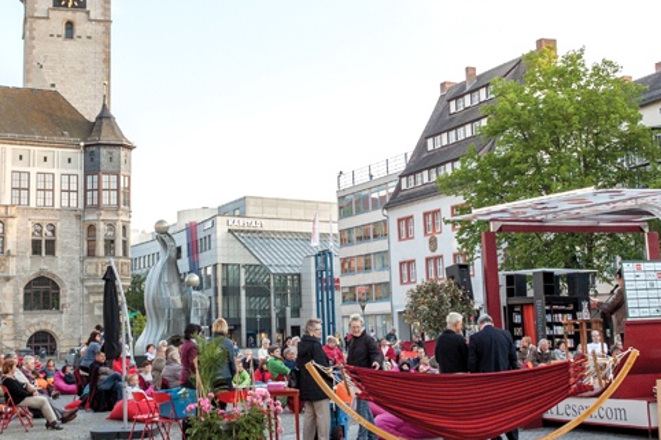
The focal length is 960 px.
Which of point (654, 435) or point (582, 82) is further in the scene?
point (582, 82)

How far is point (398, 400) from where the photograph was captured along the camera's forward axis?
997 centimetres

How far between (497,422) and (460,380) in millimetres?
579

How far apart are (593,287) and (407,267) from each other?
77.8ft

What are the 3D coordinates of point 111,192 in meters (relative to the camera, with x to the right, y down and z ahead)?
(-13.04, -1.64, 57.18)

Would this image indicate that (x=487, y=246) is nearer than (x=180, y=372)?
No

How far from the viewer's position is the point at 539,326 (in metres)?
23.6

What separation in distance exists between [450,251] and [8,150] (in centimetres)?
2631

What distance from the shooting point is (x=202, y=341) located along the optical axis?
1139cm

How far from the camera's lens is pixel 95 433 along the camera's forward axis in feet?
46.8

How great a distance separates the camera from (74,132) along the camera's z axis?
5905 centimetres

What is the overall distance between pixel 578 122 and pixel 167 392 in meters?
23.3

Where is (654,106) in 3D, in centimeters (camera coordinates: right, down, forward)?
(1541, -541, 4546)

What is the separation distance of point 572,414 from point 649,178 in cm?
2208

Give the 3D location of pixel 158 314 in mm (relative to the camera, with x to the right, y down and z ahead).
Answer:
(-4843, 2663, 27033)

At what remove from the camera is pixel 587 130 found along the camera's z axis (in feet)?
108

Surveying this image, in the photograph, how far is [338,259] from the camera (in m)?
77.1

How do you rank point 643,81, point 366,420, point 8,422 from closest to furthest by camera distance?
point 366,420, point 8,422, point 643,81

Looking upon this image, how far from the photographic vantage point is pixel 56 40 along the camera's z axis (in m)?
64.1

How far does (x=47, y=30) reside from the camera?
2523 inches

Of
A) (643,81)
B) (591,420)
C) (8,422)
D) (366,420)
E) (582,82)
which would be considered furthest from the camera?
(643,81)

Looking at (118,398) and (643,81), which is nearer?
(118,398)

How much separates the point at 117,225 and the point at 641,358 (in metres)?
47.5
